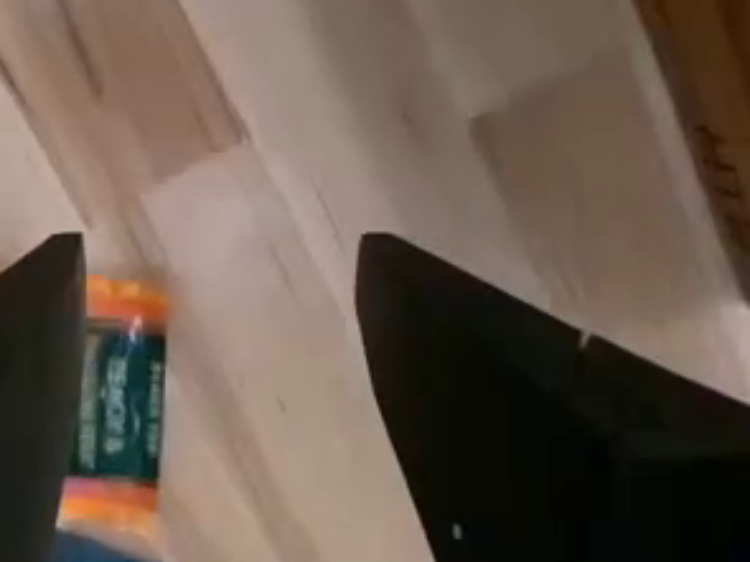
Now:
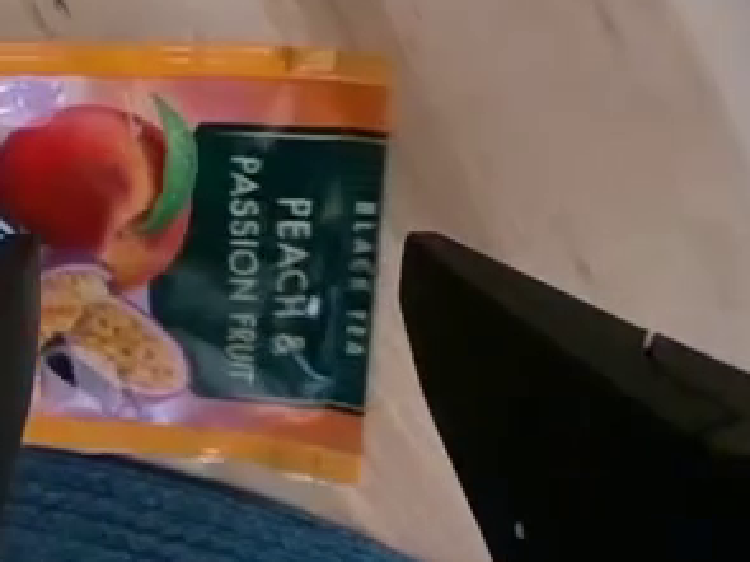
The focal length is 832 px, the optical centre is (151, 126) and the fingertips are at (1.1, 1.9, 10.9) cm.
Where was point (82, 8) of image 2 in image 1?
[4, 252]
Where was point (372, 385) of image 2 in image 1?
[162, 470]
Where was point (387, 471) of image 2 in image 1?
[172, 525]
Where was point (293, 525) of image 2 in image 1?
[120, 561]
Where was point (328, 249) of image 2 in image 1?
[136, 391]
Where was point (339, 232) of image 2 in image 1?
[142, 381]
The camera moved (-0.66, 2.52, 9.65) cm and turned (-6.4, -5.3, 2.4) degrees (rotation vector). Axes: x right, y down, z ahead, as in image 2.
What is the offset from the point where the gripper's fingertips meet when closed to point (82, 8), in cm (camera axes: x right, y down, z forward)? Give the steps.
Same point in image 1: (4, 252)
Lens distortion: small
With the camera's turn undone = (4, 252) rotated by (6.4, 5.3, -2.4) degrees = (87, 161)
Shift in y = 161 − 8 = 153 px
Pixels from centre = 161 − 126 = 35 px
Depth = (focal length × move down − pixels from centre × move ahead) / shift = (832 × 2.52 − 35 × 9.65) / 153 = (2096.64 − 337.75) / 153 = 1758.89 / 153 = 11.5 cm
Right of the camera = (x − centre x) × depth / focal length = (82 − 151) × 11.5 / 832 = -1.0 cm
Down from the camera = (y − centre y) × depth / focal length = (8 − 126) × 11.5 / 832 = -1.6 cm
Offset = (right, down, depth) − fingertips = (-1.0, -1.6, 11.5) − (1.1, 1.9, 10.9) = (-2.1, -3.5, 0.6) cm
Between the fingers? no
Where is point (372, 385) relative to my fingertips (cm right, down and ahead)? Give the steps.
Same point in image 1: (162, 470)
Lens distortion: small
With the camera's turn undone = (162, 470) rotated by (6.4, 5.3, -2.4) degrees = (250, 365)
Shift in x = 250 − 372 = -122 px
Pixels from centre = 250 − 151 = 99 px
Depth = (focal length × move right − pixels from centre × move ahead) / shift = (832 × (-0.66) − 99 × 9.65) / (-122) = (-549.12 − 955.35) / (-122) = -1504.47 / (-122) = 12.3 cm
Right of the camera = (x − centre x) × depth / focal length = (372 − 151) × 12.3 / 832 = 3.3 cm
Down from the camera = (y − centre y) × depth / focal length = (385 − 126) × 12.3 / 832 = 3.8 cm
Offset = (right, down, depth) − fingertips = (3.3, 3.8, 12.3) − (1.1, 1.9, 10.9) = (2.2, 1.9, 1.4) cm
Between the fingers? no
